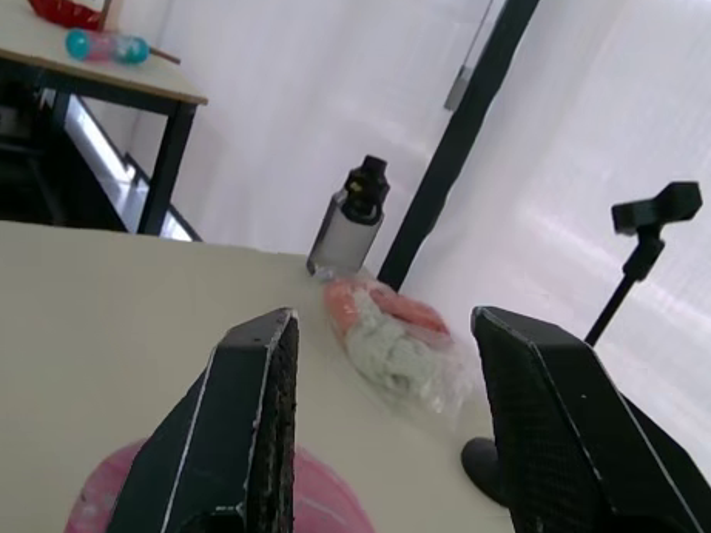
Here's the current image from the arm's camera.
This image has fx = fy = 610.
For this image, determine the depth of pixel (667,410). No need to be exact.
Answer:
75 centimetres.
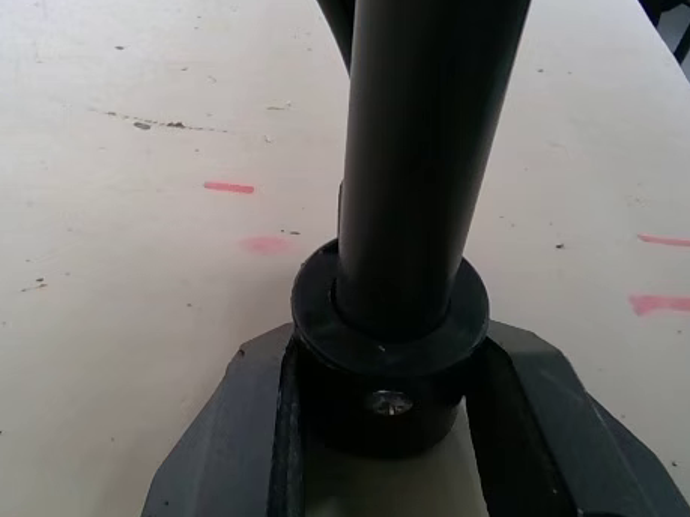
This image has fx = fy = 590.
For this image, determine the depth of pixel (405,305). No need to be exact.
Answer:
8 centimetres.
